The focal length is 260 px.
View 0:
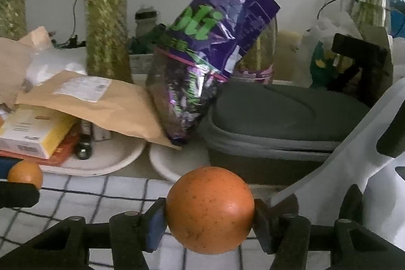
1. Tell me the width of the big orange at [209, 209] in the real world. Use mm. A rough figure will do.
43
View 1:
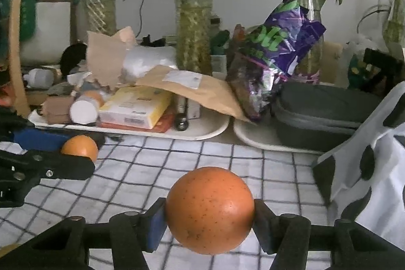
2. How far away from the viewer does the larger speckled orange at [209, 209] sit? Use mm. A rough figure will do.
112
